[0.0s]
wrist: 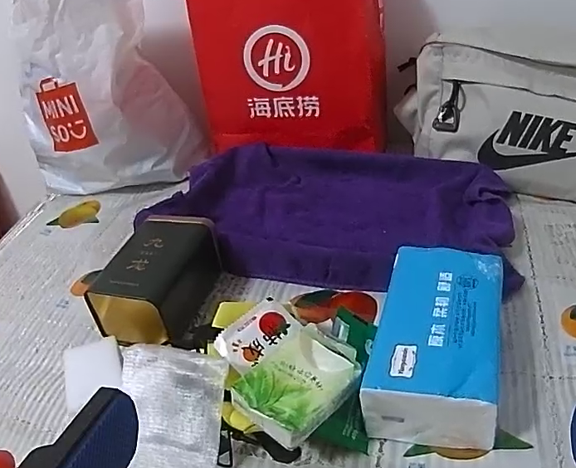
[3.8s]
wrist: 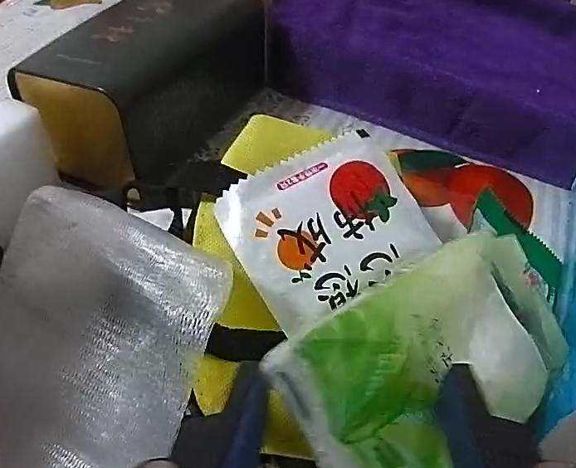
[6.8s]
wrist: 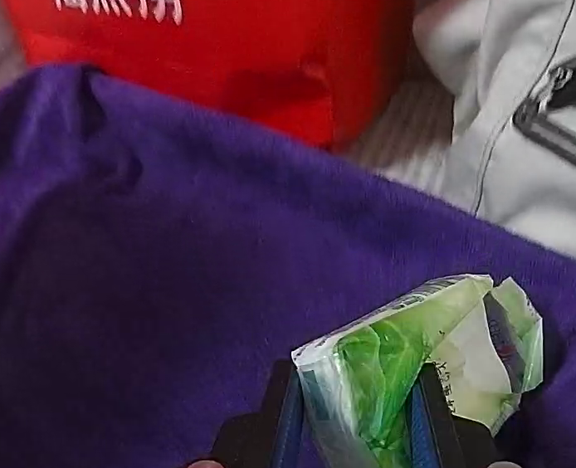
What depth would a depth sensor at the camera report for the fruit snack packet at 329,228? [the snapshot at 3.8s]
153 millimetres

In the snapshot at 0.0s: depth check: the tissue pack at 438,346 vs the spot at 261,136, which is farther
The spot at 261,136

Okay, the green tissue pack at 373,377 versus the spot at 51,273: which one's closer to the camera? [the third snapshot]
The green tissue pack at 373,377

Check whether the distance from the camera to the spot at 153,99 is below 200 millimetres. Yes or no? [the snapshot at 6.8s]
No

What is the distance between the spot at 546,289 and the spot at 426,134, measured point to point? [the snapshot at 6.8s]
128 millimetres

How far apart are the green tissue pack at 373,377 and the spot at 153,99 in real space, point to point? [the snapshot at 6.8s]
188 millimetres

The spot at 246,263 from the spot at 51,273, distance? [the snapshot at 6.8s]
93 millimetres

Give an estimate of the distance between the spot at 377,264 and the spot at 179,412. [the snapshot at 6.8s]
98 millimetres

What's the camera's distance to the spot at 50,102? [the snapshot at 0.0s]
606 millimetres

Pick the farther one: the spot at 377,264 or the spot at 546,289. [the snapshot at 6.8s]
The spot at 377,264

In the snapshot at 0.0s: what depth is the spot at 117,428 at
99 millimetres

